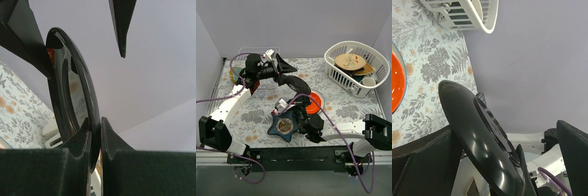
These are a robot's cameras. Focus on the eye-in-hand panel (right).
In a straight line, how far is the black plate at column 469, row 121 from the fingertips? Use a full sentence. The black plate at column 469, row 121 lies roughly 1.8 inches from the fingertips.
